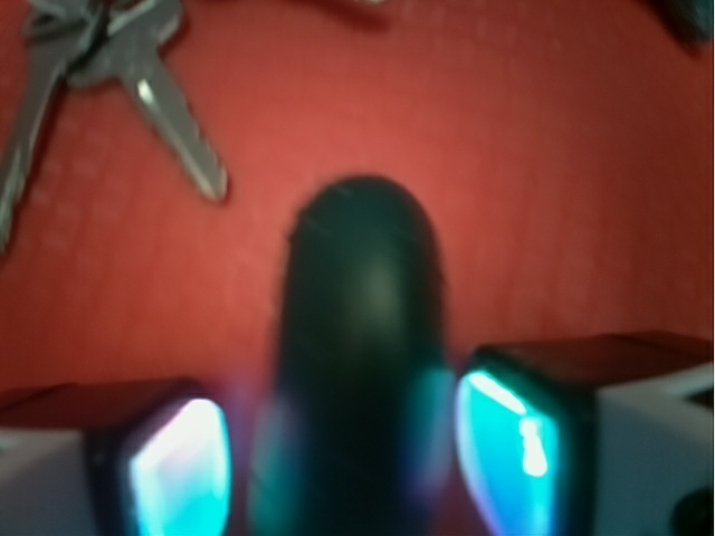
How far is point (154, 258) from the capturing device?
93 mm

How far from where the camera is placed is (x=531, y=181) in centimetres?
9.6

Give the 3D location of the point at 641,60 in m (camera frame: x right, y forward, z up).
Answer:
(0.091, 0.099, 0.064)

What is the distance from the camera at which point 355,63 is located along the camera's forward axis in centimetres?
9.8

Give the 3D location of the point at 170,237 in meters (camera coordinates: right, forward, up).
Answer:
(-0.043, 0.093, 0.009)

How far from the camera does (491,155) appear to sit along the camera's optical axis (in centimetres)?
9.6

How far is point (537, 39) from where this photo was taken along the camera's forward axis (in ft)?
0.323

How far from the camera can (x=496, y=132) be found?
9.7cm

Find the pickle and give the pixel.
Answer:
(359, 323)

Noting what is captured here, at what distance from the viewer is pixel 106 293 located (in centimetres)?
9.2

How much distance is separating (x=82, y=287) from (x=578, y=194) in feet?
0.437

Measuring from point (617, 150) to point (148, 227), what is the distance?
12.9 cm

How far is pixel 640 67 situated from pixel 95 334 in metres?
0.171

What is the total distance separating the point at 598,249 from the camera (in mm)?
94
